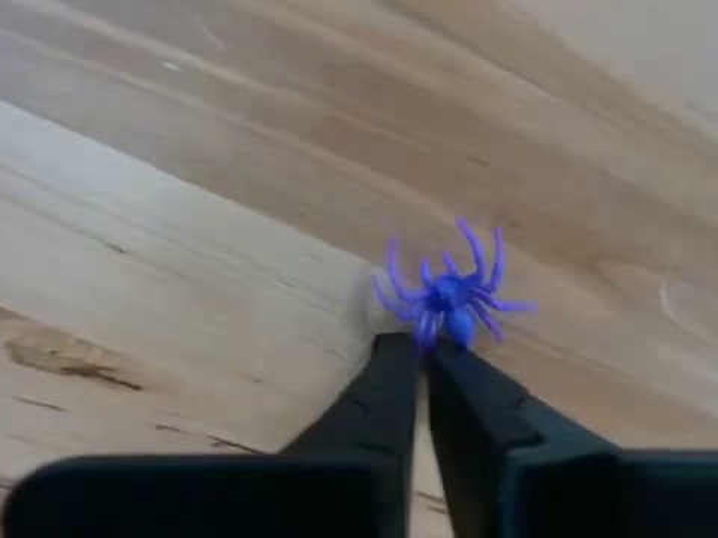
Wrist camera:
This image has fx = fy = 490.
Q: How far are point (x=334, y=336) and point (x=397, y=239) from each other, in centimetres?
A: 2.6 centimetres
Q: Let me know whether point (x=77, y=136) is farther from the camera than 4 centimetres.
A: yes
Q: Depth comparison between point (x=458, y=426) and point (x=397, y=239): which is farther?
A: point (x=397, y=239)
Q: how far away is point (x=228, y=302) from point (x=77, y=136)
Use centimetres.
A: 4.4 centimetres
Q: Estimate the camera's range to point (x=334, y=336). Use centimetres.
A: 10.9 centimetres
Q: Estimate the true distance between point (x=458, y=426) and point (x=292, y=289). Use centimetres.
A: 4.6 centimetres
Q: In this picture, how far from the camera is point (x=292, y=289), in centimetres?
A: 10.5 centimetres
